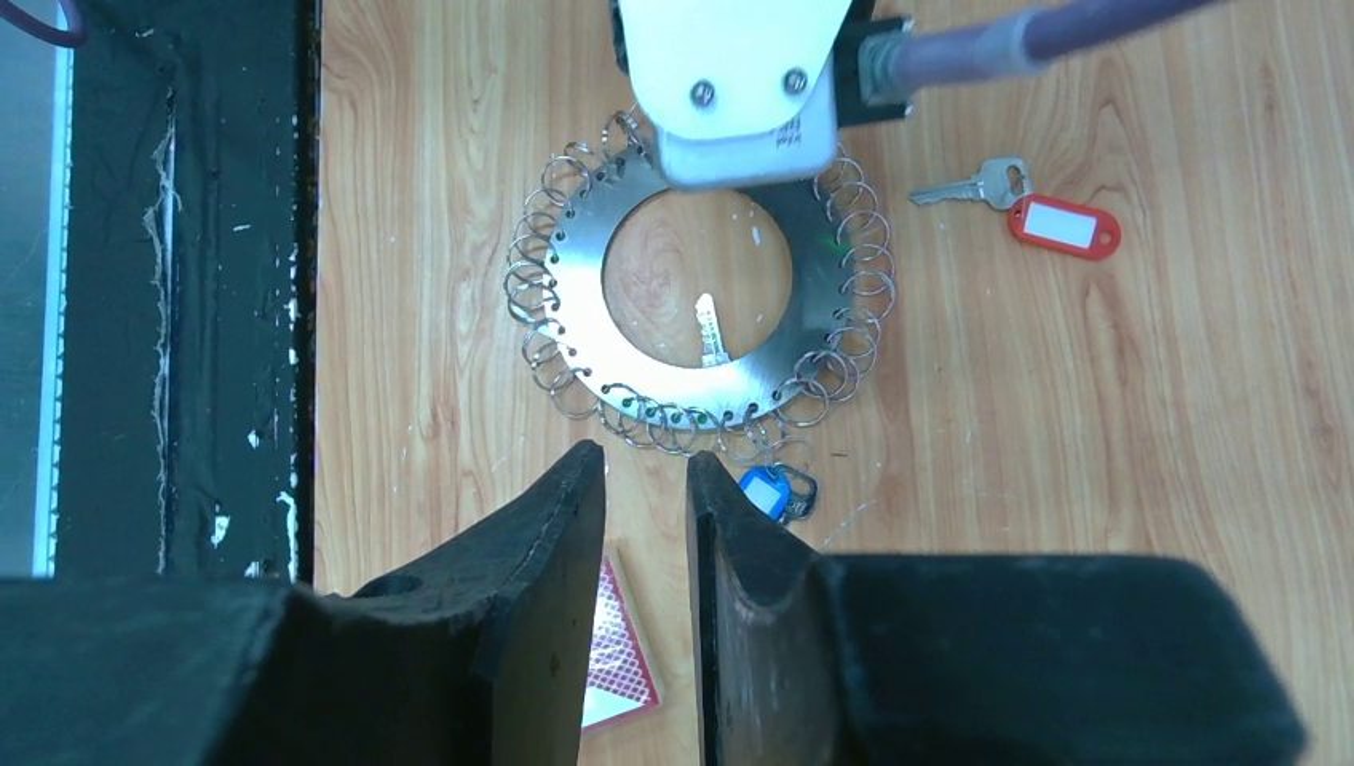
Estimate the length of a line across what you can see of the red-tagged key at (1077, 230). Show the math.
Real span ≈ 4.9 cm
Opposite edges: (1010, 213), (1120, 241)
Span in pixels = √((1120 - 1010)² + (241 - 213)²) = 114 px
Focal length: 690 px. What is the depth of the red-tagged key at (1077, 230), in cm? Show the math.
Depth = focal length × real span / span in pixels = 690 × 4.9 / 114 = 29.7 cm
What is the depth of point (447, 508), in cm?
31.1
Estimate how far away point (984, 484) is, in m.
0.293
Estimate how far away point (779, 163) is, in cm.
15.1
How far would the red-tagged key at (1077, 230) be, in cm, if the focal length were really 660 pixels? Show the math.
Depth = focal length × real span / span in pixels = 660 × 4.9 / 114 = 28.4 cm
